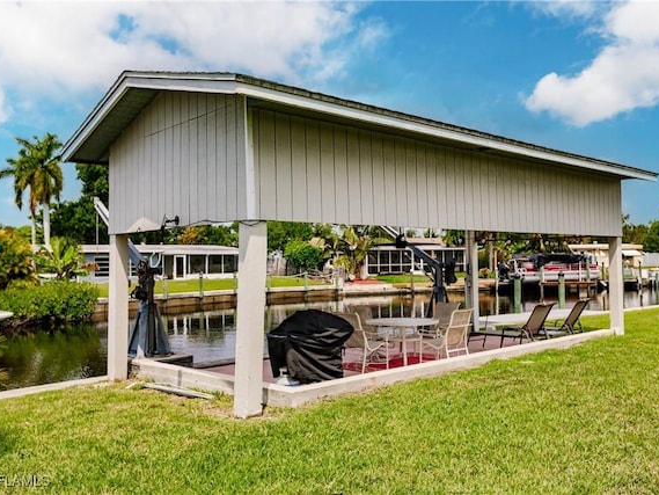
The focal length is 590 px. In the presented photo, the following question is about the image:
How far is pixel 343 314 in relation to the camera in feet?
29.5

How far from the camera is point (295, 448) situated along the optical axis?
5127 millimetres

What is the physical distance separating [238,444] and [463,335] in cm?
494

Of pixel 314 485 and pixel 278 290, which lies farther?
pixel 278 290

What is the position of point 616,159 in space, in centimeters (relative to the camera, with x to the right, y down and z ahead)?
(549, -168, 1118)

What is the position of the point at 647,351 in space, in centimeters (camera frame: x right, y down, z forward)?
(524, 171, 961)

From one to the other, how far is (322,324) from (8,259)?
18377 millimetres

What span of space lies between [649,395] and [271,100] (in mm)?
5329

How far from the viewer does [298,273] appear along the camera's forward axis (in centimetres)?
5212

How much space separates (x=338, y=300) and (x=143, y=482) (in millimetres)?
28320

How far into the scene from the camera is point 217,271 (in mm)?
45858

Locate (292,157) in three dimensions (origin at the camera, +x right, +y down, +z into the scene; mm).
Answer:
(-426, -1041, 6814)

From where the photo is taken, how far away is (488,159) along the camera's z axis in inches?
371

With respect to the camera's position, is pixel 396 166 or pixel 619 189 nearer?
pixel 396 166

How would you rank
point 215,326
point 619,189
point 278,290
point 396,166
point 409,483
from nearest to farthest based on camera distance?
point 409,483
point 396,166
point 619,189
point 215,326
point 278,290

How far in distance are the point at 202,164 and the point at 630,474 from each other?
533 cm

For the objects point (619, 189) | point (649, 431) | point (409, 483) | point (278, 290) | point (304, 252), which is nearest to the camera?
point (409, 483)

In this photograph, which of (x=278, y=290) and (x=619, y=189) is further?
(x=278, y=290)

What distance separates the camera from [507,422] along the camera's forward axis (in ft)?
18.6

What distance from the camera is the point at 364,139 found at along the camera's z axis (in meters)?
7.59

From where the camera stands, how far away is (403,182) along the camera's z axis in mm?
8045

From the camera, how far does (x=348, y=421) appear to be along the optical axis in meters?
5.85

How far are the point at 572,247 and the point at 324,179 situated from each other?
4565cm
